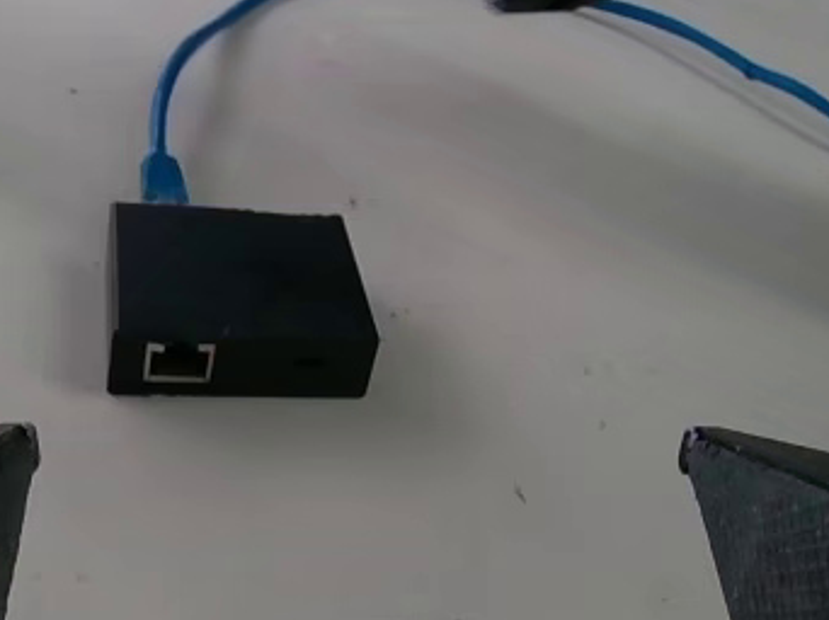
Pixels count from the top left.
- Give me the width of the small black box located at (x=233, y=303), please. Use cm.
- Maybe 5.1 cm.
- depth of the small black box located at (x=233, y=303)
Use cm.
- Depth: 18.5 cm.
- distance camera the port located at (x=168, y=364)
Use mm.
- It's about 182 mm away.
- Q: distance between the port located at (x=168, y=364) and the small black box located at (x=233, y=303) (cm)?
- It comes to 1.7 cm.
